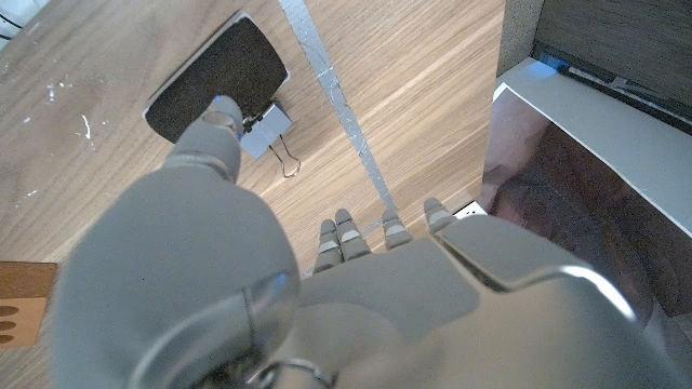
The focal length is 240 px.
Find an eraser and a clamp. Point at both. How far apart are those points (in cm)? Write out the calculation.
Eraser: pixel (216, 79), depth ≈ 18.4 cm
Clamp: pixel (266, 128), depth ≈ 22.6 cm
Offset across the image ≈ 3.4 cm
Depth offset = 22.6 − 18.4 = 4.2 cm
Straight-line distance = √(offset across the image² + depth offset²) = √(3.4² + 4.2²) = 5.4 cm
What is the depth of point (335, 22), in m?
0.22
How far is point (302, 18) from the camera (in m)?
0.21
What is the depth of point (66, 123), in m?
0.19
